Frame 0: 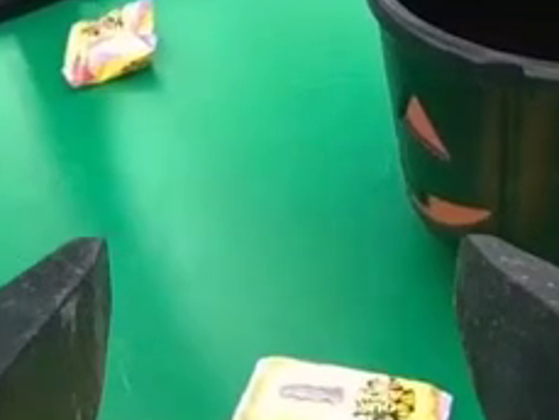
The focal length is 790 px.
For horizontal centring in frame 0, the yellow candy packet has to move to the right.
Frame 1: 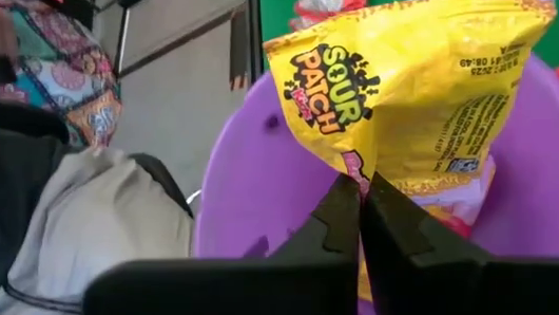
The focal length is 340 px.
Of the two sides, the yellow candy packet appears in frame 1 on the right.
